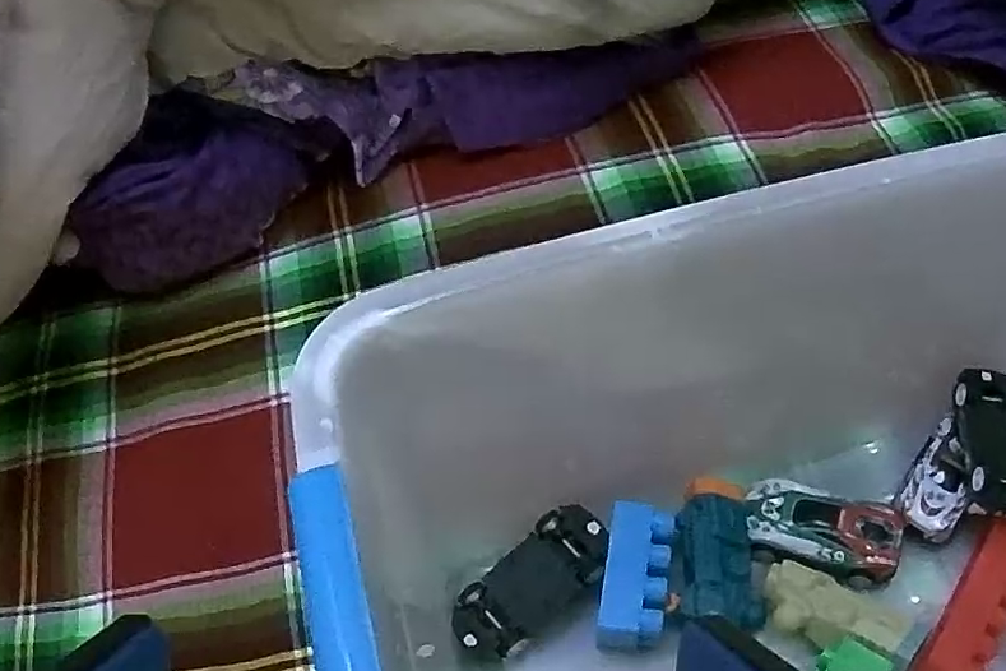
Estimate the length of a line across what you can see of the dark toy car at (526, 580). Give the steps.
Real size ≈ 3.0 cm
Edges: (504, 556), (561, 617)
Size in the image = √((561 - 504)² + (617 - 556)²) = 83 px
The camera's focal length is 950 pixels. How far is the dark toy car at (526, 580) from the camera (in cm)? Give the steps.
Distance from the camera = focal length × real size / size in the image = 950 × 3.0 / 83 = 34.3 cm
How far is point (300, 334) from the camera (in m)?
0.44
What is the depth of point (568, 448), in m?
0.32
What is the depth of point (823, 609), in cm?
30.8
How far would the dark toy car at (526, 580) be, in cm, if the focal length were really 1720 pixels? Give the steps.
Distance from the camera = focal length × real size / size in the image = 1720 × 3.0 / 83 = 62.2 cm
